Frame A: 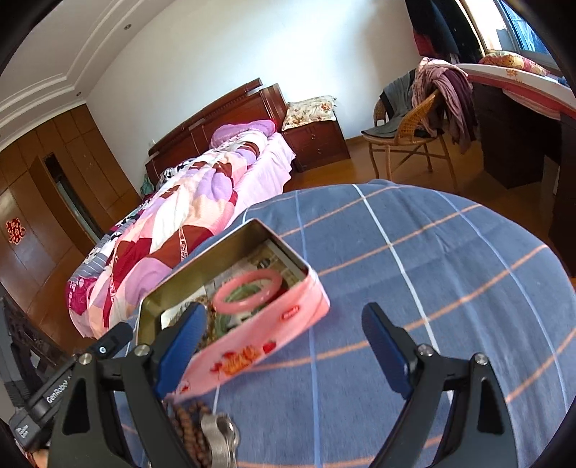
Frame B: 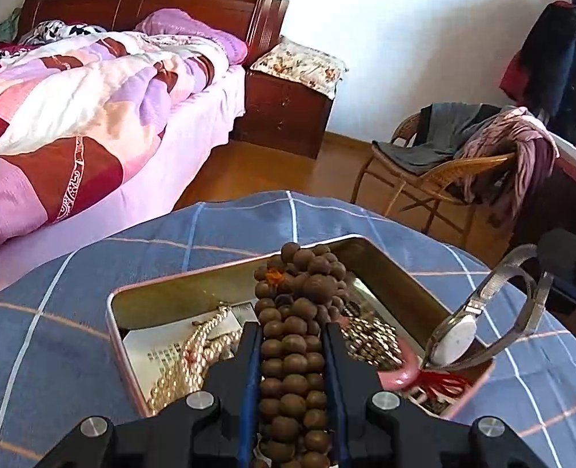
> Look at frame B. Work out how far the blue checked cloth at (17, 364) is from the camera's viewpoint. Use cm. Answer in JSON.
{"answer_cm": 14.8}
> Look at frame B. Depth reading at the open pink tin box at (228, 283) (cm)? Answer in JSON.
{"answer_cm": 22.7}
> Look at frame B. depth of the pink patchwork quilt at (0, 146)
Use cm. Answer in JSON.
{"answer_cm": 50.1}
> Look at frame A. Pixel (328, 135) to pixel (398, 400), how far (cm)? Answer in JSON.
{"answer_cm": 206.1}
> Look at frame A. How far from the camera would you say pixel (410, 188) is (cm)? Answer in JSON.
{"answer_cm": 23.9}
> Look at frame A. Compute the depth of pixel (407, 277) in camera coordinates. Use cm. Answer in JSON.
{"answer_cm": 16.7}
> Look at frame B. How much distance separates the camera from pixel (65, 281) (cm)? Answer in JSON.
{"answer_cm": 20.6}
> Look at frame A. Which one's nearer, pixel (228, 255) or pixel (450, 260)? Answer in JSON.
{"answer": "pixel (450, 260)"}
